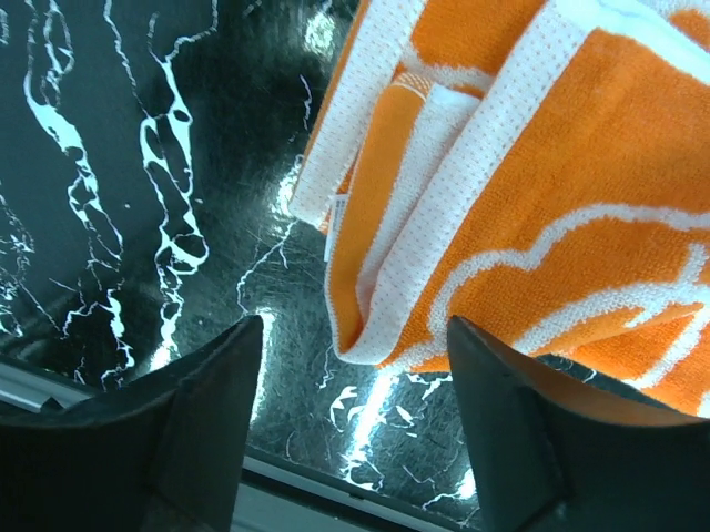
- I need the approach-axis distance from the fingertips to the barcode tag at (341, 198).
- 4.4 cm in the pointing direction.
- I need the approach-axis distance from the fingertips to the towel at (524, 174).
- 3.5 cm in the pointing direction.
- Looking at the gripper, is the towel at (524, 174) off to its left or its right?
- I'm going with right.
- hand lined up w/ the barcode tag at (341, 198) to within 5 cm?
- yes
